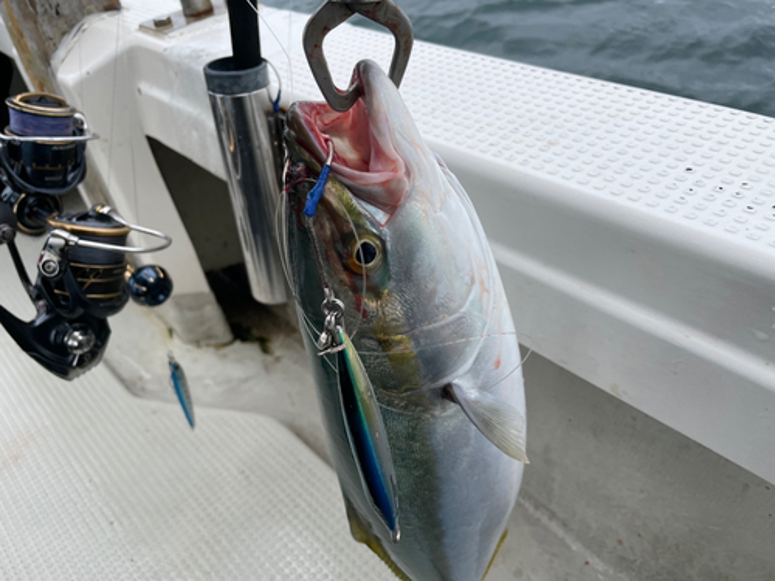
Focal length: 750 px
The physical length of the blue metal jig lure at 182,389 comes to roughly 0.092 meters.
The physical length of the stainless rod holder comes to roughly 0.239 meters.
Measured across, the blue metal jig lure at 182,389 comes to 0.016 meters.
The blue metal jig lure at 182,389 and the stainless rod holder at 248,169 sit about 0.305 meters from each other.
